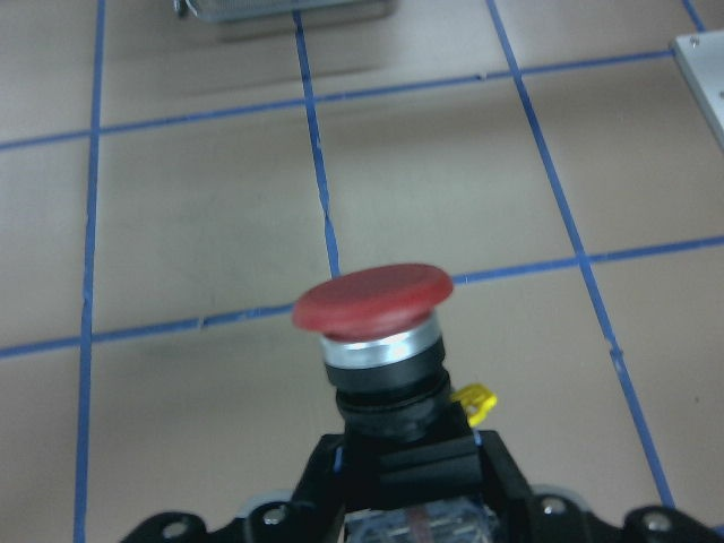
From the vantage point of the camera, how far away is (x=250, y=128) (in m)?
0.578

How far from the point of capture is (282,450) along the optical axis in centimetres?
44.7

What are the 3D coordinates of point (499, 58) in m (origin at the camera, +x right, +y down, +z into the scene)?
(0.157, -0.252, 0.613)

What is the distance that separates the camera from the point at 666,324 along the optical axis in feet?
1.596

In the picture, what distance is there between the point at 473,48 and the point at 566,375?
391 millimetres

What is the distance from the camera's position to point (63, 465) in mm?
444

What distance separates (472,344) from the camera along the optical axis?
0.481 metres

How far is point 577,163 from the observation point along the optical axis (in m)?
0.556

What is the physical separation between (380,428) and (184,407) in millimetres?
383

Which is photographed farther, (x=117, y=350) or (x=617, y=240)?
(x=617, y=240)

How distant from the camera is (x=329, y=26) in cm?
63.6

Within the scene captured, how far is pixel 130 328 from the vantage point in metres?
0.490

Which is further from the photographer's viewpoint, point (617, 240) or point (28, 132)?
point (28, 132)

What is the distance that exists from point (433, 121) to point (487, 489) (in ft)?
1.660

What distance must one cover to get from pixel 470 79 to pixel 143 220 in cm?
39.1

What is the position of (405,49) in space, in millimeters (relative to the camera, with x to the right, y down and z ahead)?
(48, -265, 620)

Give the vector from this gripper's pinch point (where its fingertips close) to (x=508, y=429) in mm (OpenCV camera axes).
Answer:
(111, 77, 291)

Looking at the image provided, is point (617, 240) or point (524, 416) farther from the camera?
point (617, 240)

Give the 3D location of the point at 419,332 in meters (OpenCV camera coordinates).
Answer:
(0.013, 0.014, 0.122)

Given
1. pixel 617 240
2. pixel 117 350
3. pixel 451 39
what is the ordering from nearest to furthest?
pixel 117 350 → pixel 617 240 → pixel 451 39

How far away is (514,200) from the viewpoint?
0.539 meters

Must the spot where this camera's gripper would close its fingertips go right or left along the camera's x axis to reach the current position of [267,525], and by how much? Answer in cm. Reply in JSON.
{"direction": "left", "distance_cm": 3.2}

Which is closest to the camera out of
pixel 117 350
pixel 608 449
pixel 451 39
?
pixel 608 449

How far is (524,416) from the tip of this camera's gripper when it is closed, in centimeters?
32.8

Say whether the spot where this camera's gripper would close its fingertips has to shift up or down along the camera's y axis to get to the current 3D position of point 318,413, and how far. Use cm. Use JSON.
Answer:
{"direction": "down", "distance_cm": 6.5}

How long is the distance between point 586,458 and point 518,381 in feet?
0.268

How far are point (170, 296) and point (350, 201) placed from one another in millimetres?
200
